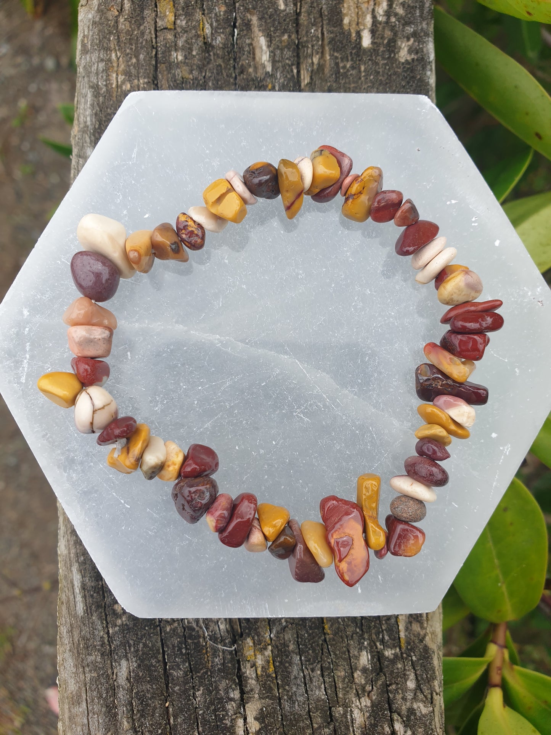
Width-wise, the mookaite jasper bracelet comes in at 7 centimeters.
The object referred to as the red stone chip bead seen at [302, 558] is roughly 1 centimeter long.
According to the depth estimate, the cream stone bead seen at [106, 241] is 12 centimeters from the camera.
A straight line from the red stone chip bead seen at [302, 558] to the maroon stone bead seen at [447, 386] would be 4 centimeters long.
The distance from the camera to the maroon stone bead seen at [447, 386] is 12 centimeters.
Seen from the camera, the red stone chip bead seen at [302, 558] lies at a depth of 12 centimeters.
